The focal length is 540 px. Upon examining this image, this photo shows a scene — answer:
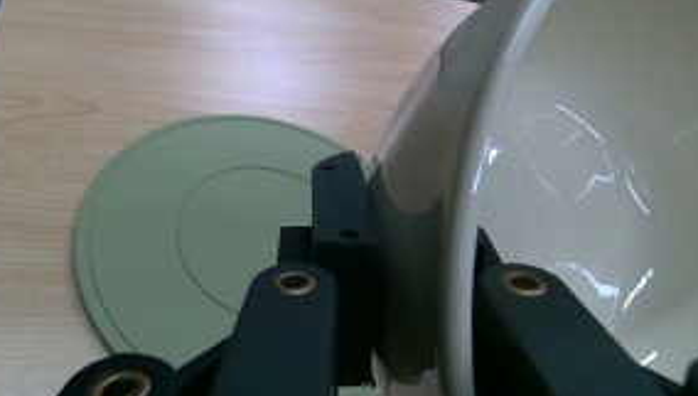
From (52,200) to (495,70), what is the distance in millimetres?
205

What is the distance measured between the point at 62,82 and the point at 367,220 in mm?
235

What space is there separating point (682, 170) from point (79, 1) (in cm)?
31.4

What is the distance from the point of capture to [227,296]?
214 millimetres

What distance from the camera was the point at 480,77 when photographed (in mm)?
72

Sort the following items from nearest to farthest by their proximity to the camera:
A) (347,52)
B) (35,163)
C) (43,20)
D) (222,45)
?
(35,163)
(43,20)
(222,45)
(347,52)

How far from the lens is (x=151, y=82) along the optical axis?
0.281 m

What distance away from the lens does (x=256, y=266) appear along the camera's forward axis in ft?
0.745

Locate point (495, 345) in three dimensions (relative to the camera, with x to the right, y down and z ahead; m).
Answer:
(0.018, 0.018, 0.067)

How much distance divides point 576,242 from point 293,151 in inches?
6.27

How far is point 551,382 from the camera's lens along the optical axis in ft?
0.184

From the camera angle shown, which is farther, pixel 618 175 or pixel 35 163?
pixel 35 163

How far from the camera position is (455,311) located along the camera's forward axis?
0.068 m

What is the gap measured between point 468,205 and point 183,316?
160mm

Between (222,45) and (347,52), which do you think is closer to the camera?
(222,45)

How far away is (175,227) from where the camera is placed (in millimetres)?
225

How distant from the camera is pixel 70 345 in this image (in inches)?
7.30

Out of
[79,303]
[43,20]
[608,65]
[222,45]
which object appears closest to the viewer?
[608,65]

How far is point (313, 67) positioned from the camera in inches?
13.41

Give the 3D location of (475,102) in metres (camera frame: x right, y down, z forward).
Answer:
(0.017, -0.013, 0.071)

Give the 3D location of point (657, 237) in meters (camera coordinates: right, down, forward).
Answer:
(0.093, 0.012, 0.164)

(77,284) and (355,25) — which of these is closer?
(77,284)

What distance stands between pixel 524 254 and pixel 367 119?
7.51 inches
